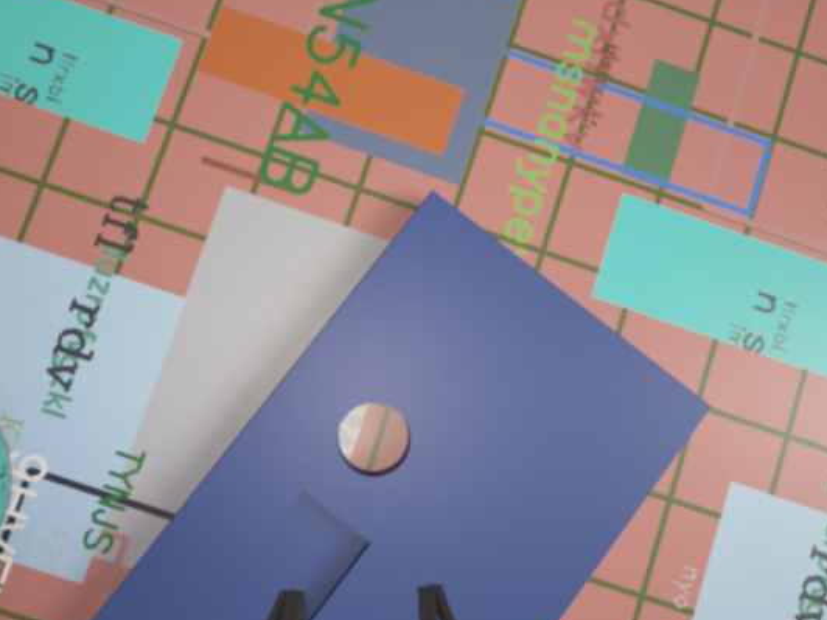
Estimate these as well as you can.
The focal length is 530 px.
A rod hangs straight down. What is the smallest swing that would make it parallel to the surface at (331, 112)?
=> 90 degrees.
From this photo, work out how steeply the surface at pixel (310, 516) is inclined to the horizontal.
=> 0 degrees.
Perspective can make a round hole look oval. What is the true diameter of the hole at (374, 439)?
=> 0.02 m.
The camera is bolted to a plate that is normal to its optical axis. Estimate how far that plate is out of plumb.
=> 82 degrees.
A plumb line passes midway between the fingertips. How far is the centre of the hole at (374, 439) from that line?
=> 0.03 m.
